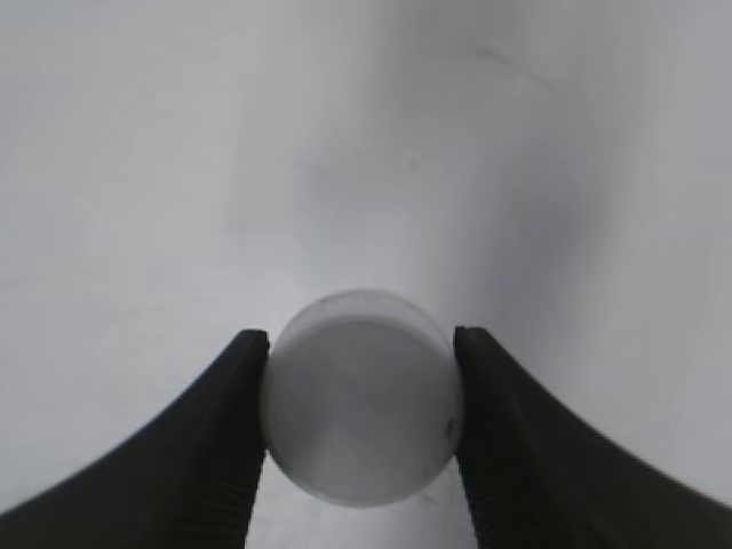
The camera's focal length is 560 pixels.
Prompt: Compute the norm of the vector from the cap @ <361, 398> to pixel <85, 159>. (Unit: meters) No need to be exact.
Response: Estimated: 0.17 meters.

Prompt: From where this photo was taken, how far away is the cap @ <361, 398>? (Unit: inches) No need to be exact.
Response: I'd estimate 4 inches.

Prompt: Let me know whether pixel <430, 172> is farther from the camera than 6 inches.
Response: yes

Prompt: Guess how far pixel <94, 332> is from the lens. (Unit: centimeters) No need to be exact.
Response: About 22 centimeters.

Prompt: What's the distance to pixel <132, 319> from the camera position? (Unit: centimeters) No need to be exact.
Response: About 22 centimeters.

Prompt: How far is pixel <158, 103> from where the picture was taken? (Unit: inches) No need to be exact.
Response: The depth is 8 inches.

